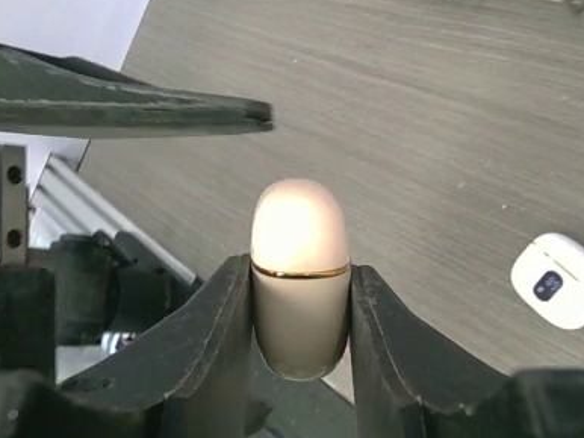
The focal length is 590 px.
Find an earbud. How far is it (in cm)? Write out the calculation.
Pixel: (300, 246)
Edge pixels: (301, 179), (301, 379)
Apparent size = 379 - 179 = 200 px
True size ≈ 4.6 cm
Distance from the camera = focal length × true size / apparent size = 590 × 4.6 / 200 = 13.6 cm
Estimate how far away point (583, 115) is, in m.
0.364
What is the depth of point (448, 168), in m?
0.414
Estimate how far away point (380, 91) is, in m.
0.463
